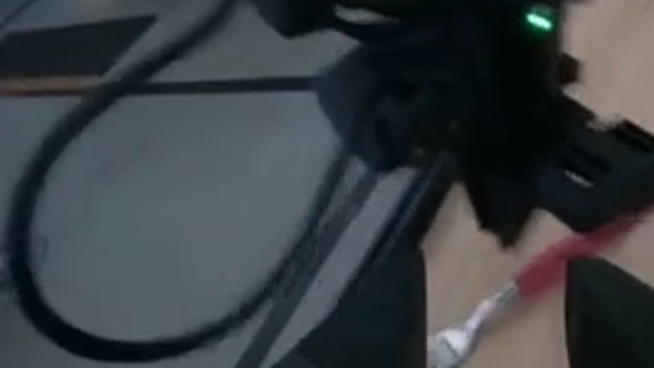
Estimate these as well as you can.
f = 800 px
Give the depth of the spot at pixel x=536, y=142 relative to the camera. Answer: about 324 millimetres
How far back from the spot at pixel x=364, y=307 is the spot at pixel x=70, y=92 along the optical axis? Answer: about 3479 millimetres
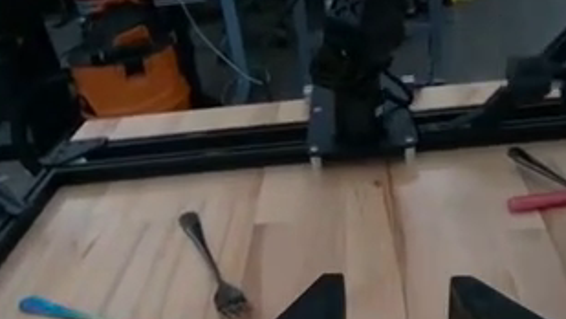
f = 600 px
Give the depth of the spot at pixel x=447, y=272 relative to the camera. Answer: about 487 millimetres
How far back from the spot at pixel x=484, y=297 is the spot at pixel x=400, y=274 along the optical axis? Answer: about 405 millimetres
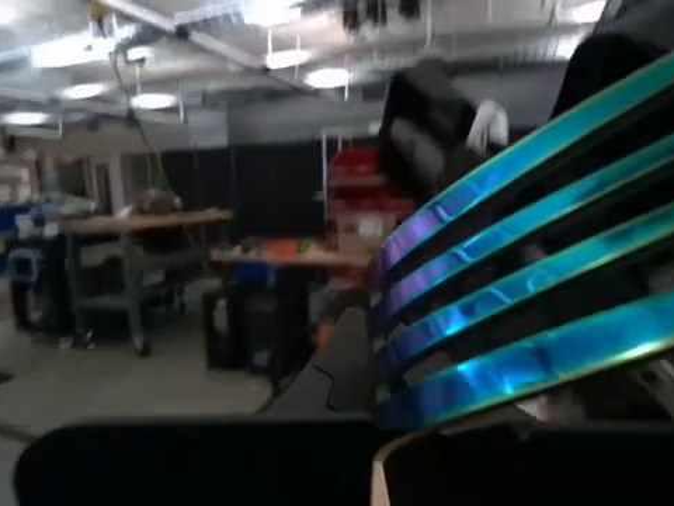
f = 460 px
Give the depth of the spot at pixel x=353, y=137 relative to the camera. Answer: about 4788 millimetres
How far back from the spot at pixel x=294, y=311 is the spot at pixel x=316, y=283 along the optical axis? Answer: about 588 millimetres
